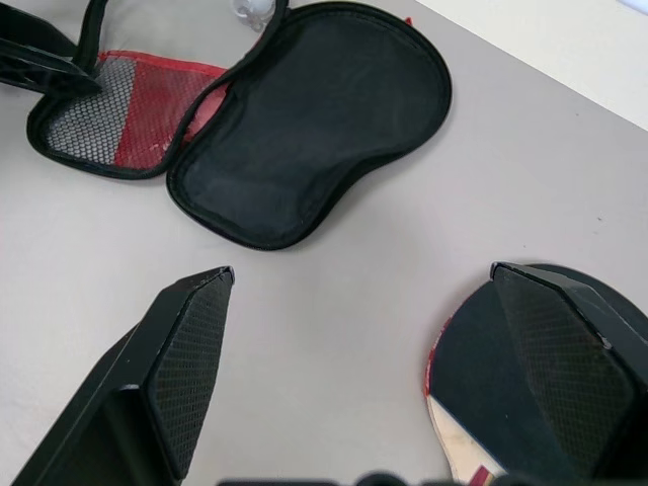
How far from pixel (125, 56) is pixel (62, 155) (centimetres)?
10.0
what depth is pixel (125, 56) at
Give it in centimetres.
31.8
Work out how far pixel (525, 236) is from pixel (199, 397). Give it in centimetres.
28.7
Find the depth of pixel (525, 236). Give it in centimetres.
29.9
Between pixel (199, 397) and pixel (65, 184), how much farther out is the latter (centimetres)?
19.5
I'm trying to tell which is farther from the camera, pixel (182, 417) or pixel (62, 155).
pixel (62, 155)
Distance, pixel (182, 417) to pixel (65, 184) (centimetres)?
26.4
